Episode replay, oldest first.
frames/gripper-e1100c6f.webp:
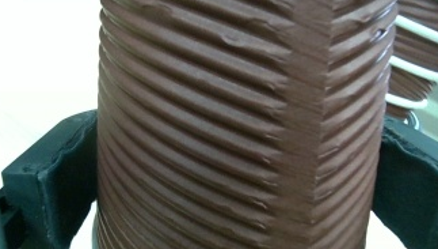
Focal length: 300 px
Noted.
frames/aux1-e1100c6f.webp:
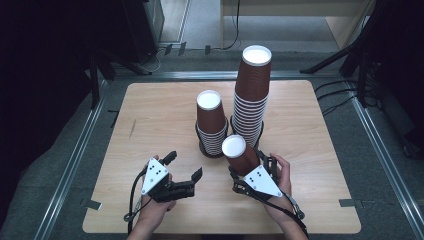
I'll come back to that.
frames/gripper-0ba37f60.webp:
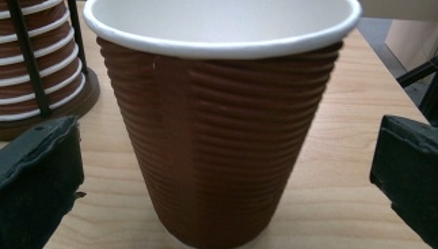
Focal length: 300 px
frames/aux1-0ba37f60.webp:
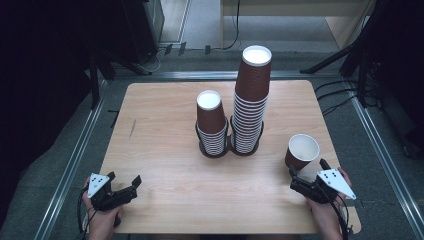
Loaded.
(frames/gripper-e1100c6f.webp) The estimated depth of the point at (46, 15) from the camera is 0.388 m.
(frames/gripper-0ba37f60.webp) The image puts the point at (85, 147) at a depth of 0.196 m.
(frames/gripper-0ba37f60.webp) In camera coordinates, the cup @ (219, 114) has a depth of 0.080 m.
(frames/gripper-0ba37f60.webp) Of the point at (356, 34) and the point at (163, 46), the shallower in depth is the point at (163, 46).
